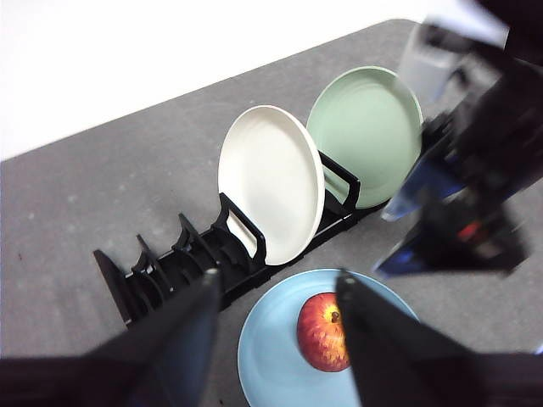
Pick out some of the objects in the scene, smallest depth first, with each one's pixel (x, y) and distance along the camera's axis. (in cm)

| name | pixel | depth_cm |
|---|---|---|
| red apple | [320, 332] | 37.2 |
| light blue plate | [273, 371] | 40.8 |
| black dish rack | [137, 293] | 47.3 |
| white plate | [270, 166] | 49.5 |
| light green plate | [366, 119] | 54.9 |

